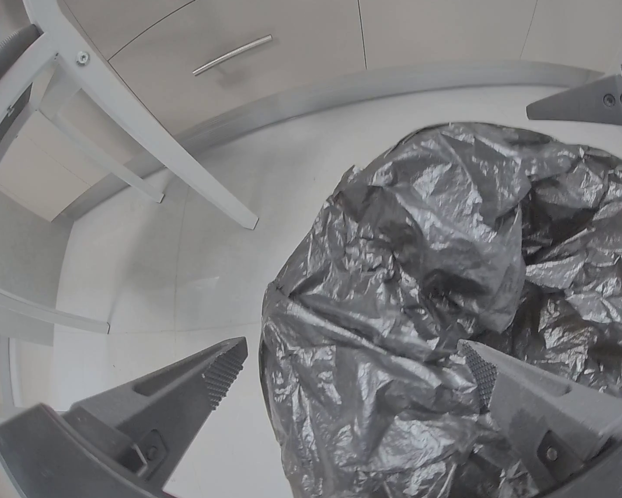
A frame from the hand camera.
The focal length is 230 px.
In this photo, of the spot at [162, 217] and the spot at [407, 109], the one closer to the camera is the spot at [407, 109].
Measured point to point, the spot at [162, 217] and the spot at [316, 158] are 41.9 cm apart.
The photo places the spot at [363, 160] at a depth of 42.0 cm.
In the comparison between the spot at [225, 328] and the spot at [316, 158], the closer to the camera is the spot at [225, 328].
